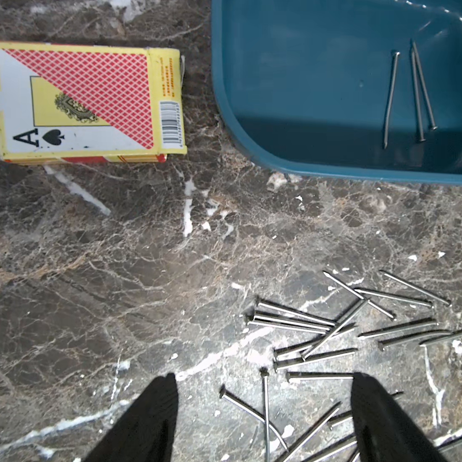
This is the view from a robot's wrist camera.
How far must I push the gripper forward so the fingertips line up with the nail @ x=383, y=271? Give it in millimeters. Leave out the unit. 138
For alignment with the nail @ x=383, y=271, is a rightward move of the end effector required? yes
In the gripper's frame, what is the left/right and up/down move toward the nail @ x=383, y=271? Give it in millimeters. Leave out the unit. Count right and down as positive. 100, 52
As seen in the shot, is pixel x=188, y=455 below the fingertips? yes
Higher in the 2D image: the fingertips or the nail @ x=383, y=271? the nail @ x=383, y=271
